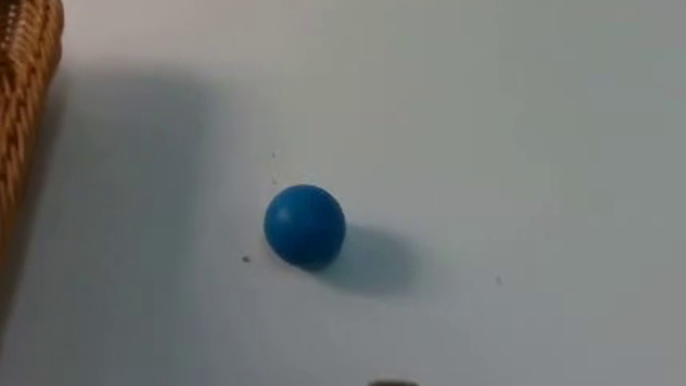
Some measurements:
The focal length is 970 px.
As the camera sees it, on which side, right or left, is the wicker free to be touched without a sideways swipe also catching the blue ball?
Left.
Putting the blue ball into the spot the wicker currently occupies means moving it which way in the image, left or right?
Left.
Picture a shutter sliding up over the image from the bottom. Which gets covered first: the blue ball or the wicker?
The blue ball.
